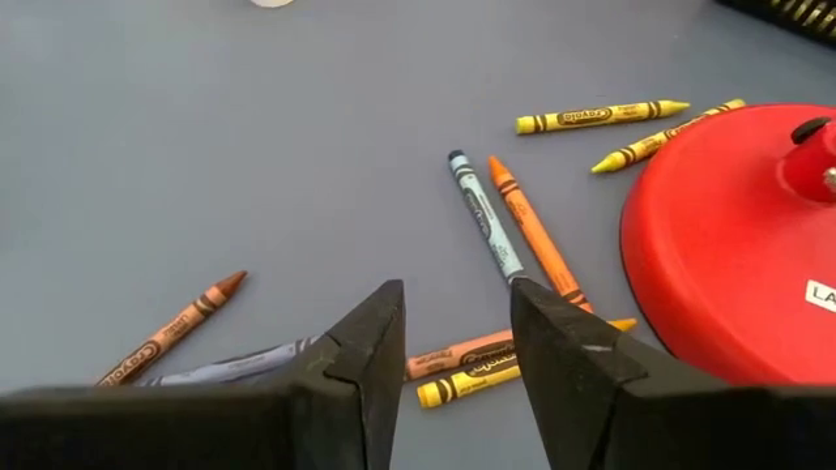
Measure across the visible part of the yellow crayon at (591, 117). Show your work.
True span ~ 9.2 cm
Edges: (516, 126), (688, 106)
Span in the image = sqrt((688 - 516)**2 + (126 - 106)**2) = 173 px
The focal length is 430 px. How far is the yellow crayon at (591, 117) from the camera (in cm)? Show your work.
Distance from the camera = focal length * true span / span in the image = 430 * 9.2 / 173 = 22.9 cm
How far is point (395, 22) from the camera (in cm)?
28.2
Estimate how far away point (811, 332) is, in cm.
14.3
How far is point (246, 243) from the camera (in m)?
0.20
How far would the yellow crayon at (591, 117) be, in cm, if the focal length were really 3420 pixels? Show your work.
Distance from the camera = focal length * true span / span in the image = 3420 * 9.2 / 173 = 181.9 cm
